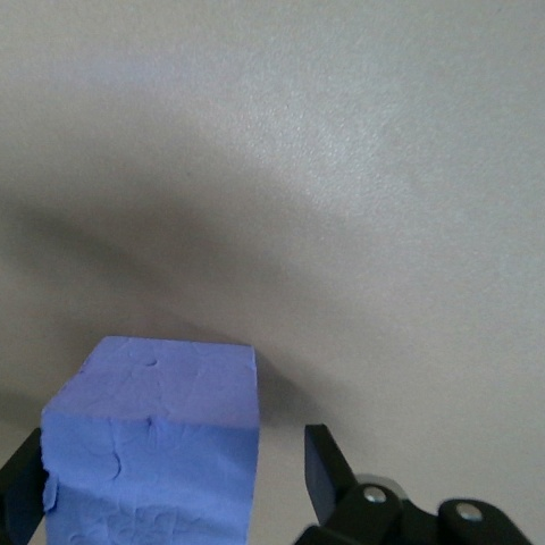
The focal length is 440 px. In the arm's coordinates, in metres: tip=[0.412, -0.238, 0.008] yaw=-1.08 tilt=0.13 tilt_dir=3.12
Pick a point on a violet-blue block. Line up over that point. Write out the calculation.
Violet-blue block: pixel (151, 397)
Going straight down, the gripper lands at: (182, 434)
Gap right in the picture ≈ -0.004 m
Gap up in the picture ≈ 0.031 m
Picture right, in the arm's axes = (cos(yaw), sin(yaw)) = (cos(-1.08), sin(-1.08)) = (0.471, -0.882)
Picture up, in the arm's axes = (-sin(yaw), cos(yaw)) = (0.882, 0.471)
Move = gap right * picture right + gap up * picture up = -0.004 * (0.471, -0.882) + 0.031 * (0.882, 0.471) = (0.025, 0.018) m
Goal = tip + move = (0.412, -0.238) + (0.025, 0.018) = (0.437, -0.220) m
Distance to move = sqrt(0.025^2 + 0.018^2) = 0.031 m
Lined up before the move (within 0.02 m)? 0.031 >= 0.02, so no
